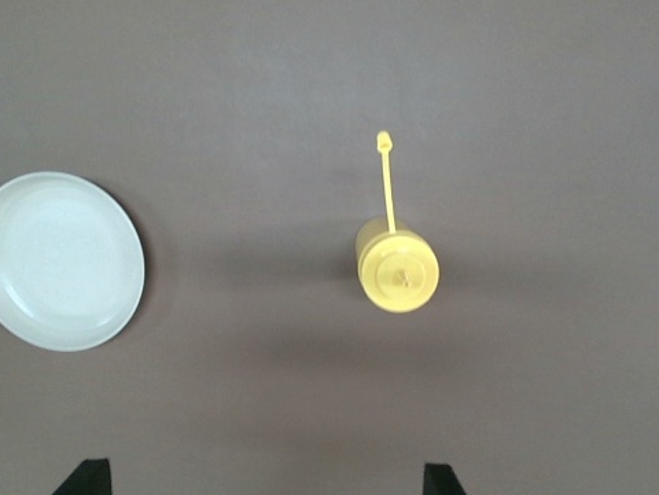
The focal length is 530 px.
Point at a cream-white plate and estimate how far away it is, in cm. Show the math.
Location: (58, 259)
Edge pixels: (16, 179), (99, 344)
Span in pixels = √((99 - 16)² + (344 - 179)²) = 185 px
Actual span ≈ 20.0 cm
Depth = focal length · actual span / span in pixels = 530 · 20.0 / 185 = 57.3 cm
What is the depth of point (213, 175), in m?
0.57
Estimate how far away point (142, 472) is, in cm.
65.5
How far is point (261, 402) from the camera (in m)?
0.62
